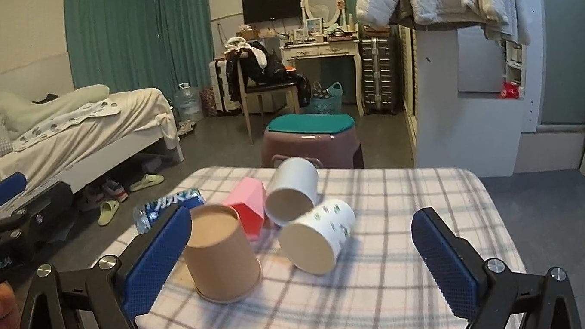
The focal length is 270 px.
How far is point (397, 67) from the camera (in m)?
2.327
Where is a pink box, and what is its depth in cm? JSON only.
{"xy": [246, 199], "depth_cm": 34.4}
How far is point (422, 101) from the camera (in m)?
1.188
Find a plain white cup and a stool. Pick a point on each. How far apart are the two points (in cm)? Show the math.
Plain white cup: at (292, 189), depth: about 34.6 cm
Stool: at (328, 141), depth: about 83.3 cm
Difference across the image: about 10.3 cm
Depth difference = 83.3 - 34.6 = 48.7 cm
Distance = sqrt(difference across the image^2 + depth difference^2) = sqrt(10.3^2 + 48.7^2) = 49.8 cm
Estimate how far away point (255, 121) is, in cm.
268.4
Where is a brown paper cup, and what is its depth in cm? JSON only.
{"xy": [225, 269], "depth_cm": 23.6}
